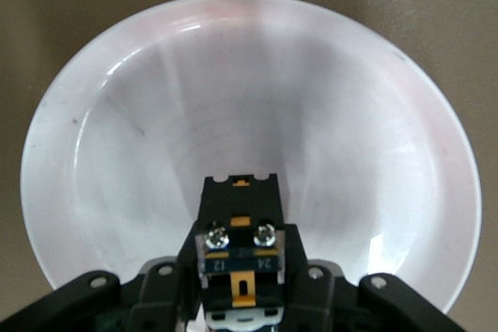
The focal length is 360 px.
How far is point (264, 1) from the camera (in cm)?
12.3
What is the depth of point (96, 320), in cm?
10.1
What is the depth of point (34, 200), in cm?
15.4
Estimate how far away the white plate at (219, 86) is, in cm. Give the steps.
Actual span ≈ 17.2 cm
Edge pixels: (28, 132), (474, 160)
Span in the image = √((474 − 28)² + (160 − 132)²) = 447 px
Depth = focal length × actual span ÷ span in the image = 360 × 17.2 ÷ 447 = 13.9 cm
